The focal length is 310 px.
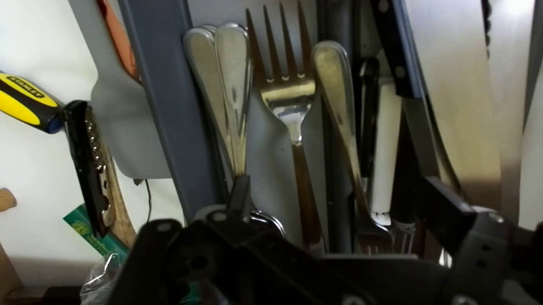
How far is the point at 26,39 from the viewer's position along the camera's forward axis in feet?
0.791

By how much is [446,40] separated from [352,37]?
0.052 metres

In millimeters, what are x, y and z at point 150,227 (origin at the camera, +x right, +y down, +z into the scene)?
(-42, 25, 106)

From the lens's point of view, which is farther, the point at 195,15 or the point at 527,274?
the point at 195,15

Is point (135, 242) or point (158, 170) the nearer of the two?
point (135, 242)

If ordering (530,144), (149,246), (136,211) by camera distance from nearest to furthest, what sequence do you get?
(149,246) < (530,144) < (136,211)

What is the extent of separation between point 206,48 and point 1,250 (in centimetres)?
35.1

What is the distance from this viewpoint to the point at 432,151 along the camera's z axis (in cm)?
19.9

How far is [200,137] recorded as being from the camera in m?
0.235

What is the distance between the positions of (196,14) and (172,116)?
2.70 inches

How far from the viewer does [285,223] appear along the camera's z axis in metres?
0.271

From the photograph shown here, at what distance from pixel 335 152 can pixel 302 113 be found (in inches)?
1.51

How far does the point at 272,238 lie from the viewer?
9.5 centimetres

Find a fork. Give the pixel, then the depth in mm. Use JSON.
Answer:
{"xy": [290, 95], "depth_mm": 217}

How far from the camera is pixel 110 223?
0.969ft

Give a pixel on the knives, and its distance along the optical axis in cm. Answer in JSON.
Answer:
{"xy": [458, 97], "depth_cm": 18.7}

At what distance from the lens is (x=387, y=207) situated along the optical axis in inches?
9.46

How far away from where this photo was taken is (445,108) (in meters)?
0.190

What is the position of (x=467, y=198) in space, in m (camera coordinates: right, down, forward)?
(0.133, 0.031, 0.214)
